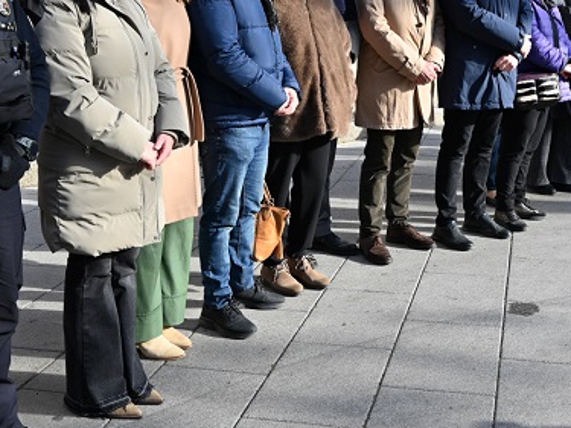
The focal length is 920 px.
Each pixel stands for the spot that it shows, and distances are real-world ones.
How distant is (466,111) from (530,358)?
2.06 meters

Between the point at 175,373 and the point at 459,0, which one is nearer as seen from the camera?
the point at 175,373

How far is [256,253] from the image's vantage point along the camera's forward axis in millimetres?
4745

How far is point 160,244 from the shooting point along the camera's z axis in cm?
397

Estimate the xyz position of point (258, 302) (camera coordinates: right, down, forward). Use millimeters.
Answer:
(-136, 450, 4789)

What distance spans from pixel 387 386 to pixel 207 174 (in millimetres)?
1316

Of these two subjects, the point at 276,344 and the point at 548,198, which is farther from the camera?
the point at 548,198

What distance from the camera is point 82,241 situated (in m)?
3.34

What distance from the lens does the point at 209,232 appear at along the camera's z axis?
4.43 m

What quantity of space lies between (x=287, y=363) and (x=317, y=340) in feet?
0.97

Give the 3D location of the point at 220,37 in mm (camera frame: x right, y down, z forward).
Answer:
(-292, -794, 4155)

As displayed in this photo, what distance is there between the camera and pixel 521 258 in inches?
220

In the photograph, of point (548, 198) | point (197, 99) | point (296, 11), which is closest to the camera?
point (197, 99)

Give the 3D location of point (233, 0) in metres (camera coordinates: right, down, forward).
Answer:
(-0.23, -0.97, 4.18)

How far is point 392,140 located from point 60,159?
265cm

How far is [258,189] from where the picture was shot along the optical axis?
4.53 meters

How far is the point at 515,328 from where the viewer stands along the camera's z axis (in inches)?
175

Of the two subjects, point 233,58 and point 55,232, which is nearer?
point 55,232

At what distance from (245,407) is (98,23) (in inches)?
61.6

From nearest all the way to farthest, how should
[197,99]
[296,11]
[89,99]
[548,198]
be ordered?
1. [89,99]
2. [197,99]
3. [296,11]
4. [548,198]

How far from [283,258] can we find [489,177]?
2.58 meters

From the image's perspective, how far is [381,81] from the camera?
5.39 meters

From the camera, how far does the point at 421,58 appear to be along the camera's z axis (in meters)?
5.41
